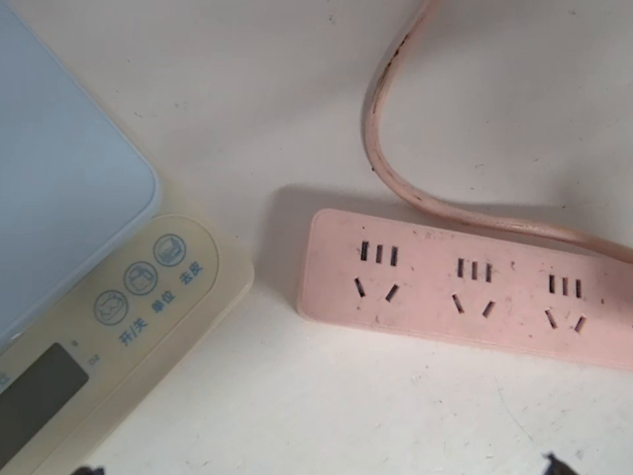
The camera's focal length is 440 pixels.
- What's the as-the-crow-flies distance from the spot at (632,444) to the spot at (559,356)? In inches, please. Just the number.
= 2.8
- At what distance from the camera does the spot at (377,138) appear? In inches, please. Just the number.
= 8.8
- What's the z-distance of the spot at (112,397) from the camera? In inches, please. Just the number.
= 6.5
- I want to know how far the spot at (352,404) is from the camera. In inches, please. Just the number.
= 7.7
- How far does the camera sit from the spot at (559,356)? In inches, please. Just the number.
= 7.4
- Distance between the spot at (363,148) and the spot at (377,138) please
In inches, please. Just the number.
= 0.4
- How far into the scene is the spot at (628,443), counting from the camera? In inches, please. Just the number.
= 8.4
